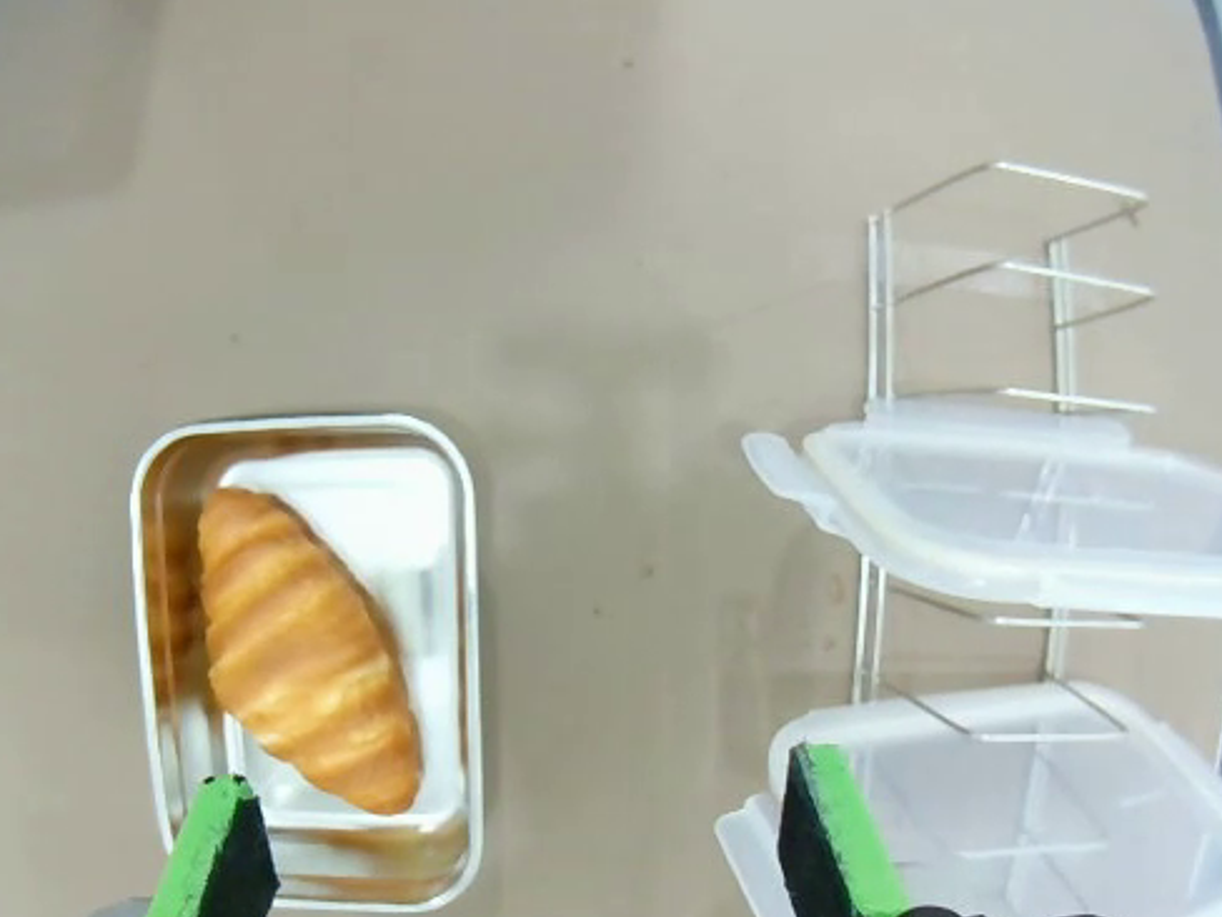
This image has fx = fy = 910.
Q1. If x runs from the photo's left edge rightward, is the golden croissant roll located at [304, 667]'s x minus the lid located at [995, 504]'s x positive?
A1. no

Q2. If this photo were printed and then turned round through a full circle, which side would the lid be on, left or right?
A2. right

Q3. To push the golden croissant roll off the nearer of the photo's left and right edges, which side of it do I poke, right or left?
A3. right

